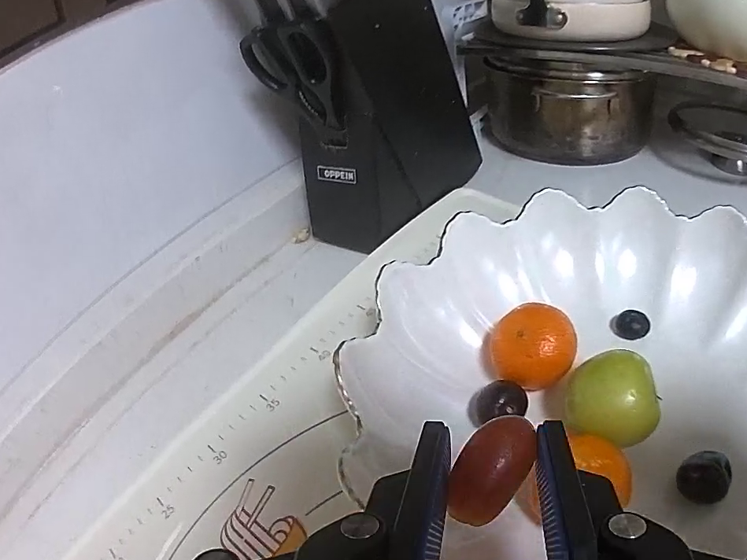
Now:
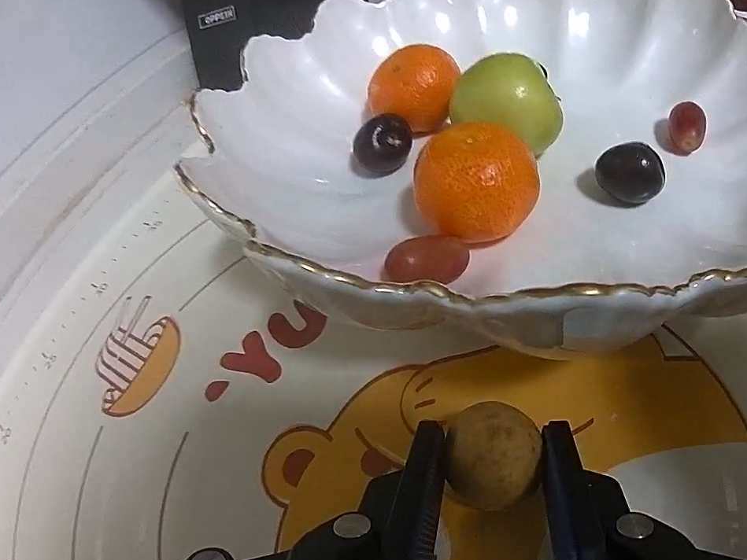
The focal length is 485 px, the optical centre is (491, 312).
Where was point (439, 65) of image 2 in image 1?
[559, 333]
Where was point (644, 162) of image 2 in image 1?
[717, 477]
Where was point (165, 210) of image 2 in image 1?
[282, 388]
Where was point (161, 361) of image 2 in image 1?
hidden
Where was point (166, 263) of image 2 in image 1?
[288, 456]
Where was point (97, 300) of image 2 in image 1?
[217, 468]
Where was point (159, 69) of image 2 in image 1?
[273, 205]
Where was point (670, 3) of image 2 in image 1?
out of view
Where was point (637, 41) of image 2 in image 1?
[733, 299]
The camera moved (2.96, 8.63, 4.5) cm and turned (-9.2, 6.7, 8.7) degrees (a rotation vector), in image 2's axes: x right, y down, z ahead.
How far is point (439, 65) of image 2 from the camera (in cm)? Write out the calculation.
In image 1: (559, 333)
Lens distortion: too large to triangulate
Estimated depth ~ 20.9 cm
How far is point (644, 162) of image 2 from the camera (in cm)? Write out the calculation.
In image 1: (717, 477)
Lens distortion: too large to triangulate
Estimated depth ~ 17.2 cm
